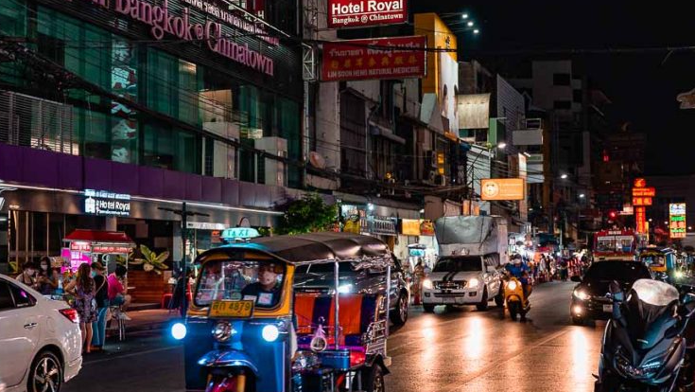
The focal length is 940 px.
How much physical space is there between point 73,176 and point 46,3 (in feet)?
16.6

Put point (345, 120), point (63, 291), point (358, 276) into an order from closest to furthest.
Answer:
point (358, 276) < point (63, 291) < point (345, 120)

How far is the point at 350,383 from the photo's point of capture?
10351 mm

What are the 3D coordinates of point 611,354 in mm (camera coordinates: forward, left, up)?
(8448, -2354, -1413)

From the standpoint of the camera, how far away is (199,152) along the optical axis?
35376 mm

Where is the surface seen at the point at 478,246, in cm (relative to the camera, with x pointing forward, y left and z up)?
(3713, -517, -199)

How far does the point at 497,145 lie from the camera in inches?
2909

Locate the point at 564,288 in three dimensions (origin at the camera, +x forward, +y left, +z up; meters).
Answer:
(51.98, -11.90, -5.07)

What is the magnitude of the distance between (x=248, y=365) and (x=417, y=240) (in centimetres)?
4990

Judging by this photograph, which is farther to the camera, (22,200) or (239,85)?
(239,85)

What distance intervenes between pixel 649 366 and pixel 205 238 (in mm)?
29635

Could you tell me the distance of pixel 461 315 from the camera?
1104 inches

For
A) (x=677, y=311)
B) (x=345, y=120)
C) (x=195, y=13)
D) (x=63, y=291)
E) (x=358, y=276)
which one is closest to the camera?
(x=677, y=311)

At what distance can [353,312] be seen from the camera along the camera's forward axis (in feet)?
37.6

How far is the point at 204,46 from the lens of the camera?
34748 millimetres

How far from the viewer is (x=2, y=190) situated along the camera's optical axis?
25024mm

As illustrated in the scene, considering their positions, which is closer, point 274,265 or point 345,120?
point 274,265

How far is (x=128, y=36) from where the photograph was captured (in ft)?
100

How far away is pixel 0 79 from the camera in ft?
82.4

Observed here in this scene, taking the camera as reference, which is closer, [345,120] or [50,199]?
[50,199]

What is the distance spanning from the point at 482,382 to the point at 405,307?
1216 cm

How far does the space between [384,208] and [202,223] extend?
1873 centimetres

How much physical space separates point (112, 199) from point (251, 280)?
18963mm
